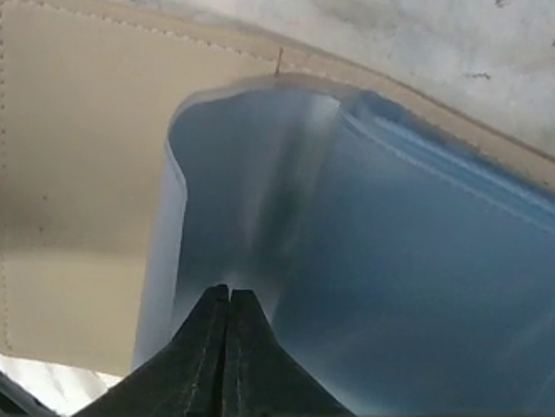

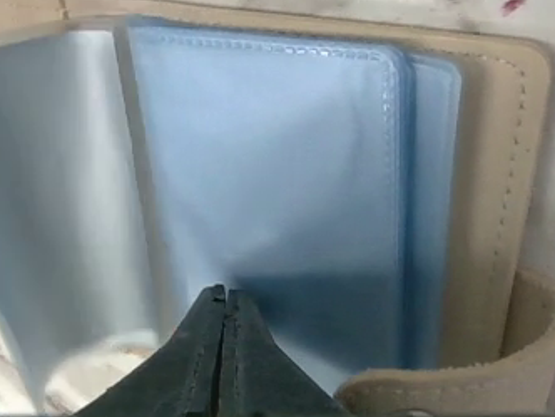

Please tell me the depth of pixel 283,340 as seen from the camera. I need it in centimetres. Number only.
14.1
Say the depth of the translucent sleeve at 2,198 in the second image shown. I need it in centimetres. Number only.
14.0
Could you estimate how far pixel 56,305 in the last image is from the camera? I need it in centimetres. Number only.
15.8
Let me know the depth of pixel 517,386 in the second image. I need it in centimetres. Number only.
10.0
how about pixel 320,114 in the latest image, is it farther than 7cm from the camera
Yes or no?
Yes.
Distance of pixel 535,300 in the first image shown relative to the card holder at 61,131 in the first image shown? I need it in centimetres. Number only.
11.3
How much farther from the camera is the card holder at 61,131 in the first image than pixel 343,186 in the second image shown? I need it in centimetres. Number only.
4.0
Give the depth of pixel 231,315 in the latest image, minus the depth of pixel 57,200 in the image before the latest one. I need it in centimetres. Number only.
-4.1
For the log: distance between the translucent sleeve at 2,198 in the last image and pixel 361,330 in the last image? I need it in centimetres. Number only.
8.1
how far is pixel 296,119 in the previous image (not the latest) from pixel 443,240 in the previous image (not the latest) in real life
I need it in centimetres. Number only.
3.6
